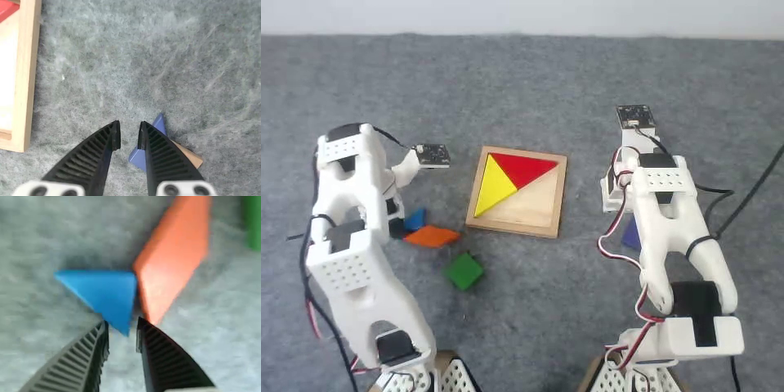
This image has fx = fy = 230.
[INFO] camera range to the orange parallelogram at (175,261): 11.6cm
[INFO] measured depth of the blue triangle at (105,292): 10.8cm
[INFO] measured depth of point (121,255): 11.5cm
